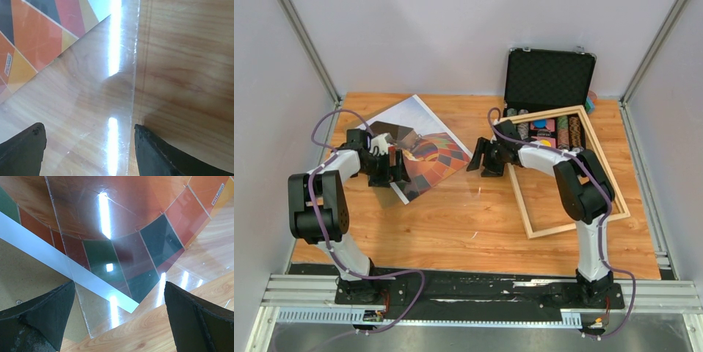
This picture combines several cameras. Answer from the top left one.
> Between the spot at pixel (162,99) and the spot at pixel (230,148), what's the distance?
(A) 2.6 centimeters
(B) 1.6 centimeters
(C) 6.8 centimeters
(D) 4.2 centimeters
D
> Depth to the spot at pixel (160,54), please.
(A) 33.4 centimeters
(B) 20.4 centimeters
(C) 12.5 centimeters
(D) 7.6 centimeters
C
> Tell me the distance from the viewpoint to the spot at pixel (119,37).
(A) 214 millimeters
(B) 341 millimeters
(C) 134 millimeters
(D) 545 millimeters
C
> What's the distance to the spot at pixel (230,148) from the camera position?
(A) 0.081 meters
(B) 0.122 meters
B
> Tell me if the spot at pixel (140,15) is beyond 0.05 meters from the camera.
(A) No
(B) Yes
B
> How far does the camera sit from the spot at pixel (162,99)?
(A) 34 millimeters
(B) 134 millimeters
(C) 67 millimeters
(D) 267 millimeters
B
